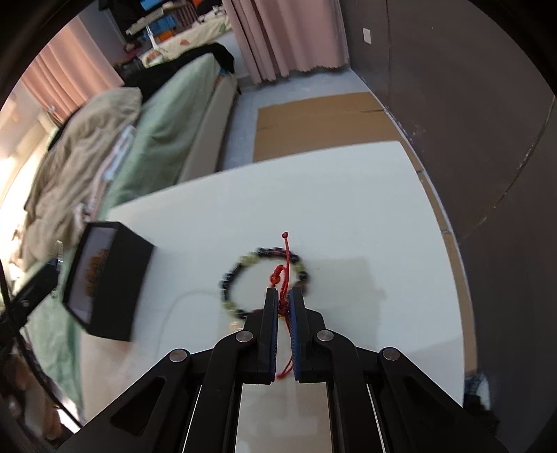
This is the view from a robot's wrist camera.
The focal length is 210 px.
Seen from the camera, the spot at <232, 374> lies at a depth of 5.9 centimetres.
Seen from the camera, the spot at <214, 207> lies at a depth of 21.5 centimetres.
Checking the spot at <201, 273> against the spot at <401, 276>, the one with less depth is the spot at <401, 276>.
The straight-line distance between the spot at <318, 221> and the spot at <233, 228> is 7.7 centimetres.
In this image, the depth of the spot at <233, 228> is roughly 19.6 centimetres.
The camera depth at the spot at <415, 86> is 50.7 centimetres.
